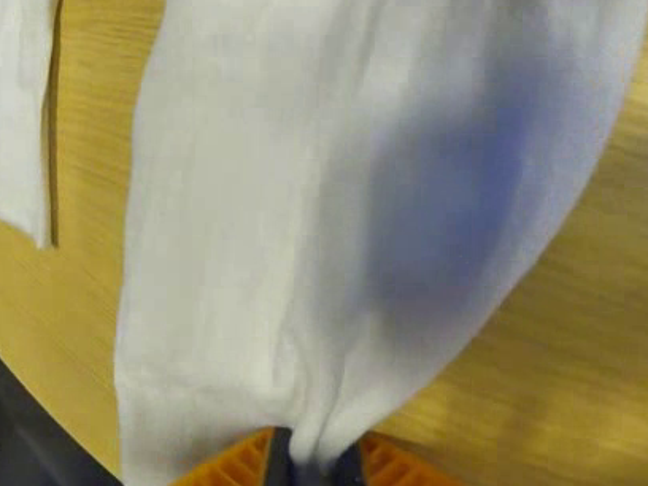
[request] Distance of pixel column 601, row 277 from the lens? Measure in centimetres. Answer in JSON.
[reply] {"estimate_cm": 9.9}
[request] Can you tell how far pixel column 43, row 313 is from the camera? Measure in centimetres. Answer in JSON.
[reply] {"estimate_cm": 27.7}
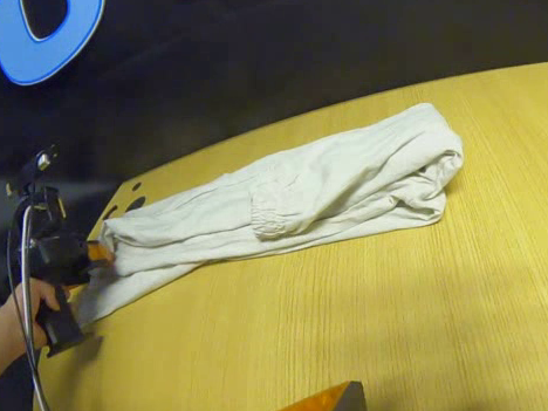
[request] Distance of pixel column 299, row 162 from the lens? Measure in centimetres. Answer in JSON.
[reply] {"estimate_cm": 48.1}
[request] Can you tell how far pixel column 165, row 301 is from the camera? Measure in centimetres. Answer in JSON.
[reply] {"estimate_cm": 43.8}
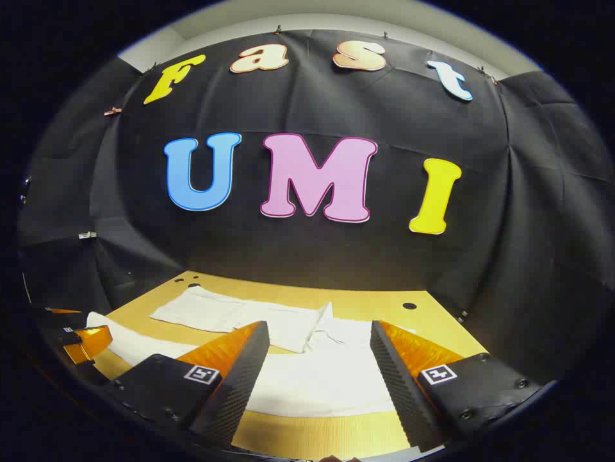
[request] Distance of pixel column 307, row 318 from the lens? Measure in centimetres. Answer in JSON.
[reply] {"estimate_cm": 56.1}
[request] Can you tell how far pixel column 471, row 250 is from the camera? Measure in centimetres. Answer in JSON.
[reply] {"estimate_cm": 64.5}
